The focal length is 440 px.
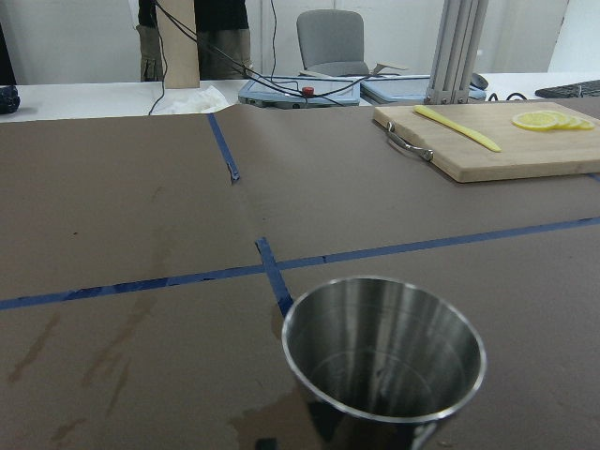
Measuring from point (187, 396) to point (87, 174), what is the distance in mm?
316

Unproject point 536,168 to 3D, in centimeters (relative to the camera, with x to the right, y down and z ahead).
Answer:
(26.3, -6.6, 48.5)

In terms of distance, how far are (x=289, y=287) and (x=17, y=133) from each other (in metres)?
0.458

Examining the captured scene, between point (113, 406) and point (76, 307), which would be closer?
point (113, 406)

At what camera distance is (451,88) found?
716 mm

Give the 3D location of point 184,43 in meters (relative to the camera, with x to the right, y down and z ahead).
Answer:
(-0.304, -0.482, 1.141)

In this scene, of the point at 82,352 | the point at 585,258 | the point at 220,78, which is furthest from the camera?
the point at 220,78

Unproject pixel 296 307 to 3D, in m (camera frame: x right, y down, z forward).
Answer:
(-0.001, 0.022, 0.122)

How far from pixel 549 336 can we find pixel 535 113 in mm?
450

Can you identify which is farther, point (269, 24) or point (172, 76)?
point (269, 24)

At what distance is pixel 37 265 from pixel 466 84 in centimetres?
67.3

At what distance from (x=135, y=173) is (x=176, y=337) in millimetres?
254

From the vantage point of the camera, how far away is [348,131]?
2.004 feet

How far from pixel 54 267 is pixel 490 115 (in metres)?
0.595

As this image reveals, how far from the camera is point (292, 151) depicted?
535 mm

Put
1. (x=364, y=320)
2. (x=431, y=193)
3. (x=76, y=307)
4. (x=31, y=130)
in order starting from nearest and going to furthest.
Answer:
1. (x=364, y=320)
2. (x=76, y=307)
3. (x=431, y=193)
4. (x=31, y=130)

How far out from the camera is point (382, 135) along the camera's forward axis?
60.1 cm

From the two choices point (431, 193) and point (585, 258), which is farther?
point (431, 193)

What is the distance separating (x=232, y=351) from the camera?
0.255 m

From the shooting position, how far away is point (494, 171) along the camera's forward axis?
1.549 ft

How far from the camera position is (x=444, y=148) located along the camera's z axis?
511 mm

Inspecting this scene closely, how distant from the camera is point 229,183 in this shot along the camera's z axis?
452 millimetres

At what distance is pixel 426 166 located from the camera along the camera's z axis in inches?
20.05
